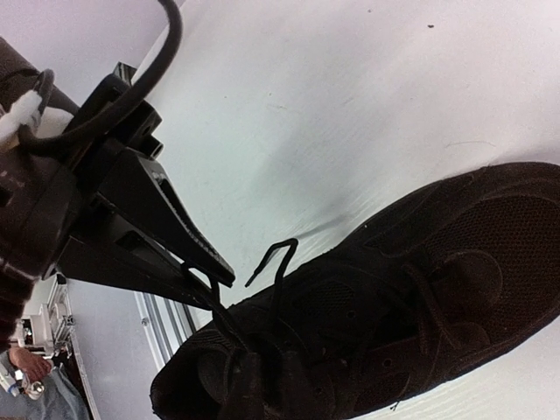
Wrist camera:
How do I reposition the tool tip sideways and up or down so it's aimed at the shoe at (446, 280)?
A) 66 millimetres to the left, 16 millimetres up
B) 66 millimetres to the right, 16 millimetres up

B

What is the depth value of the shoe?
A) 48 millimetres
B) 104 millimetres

B

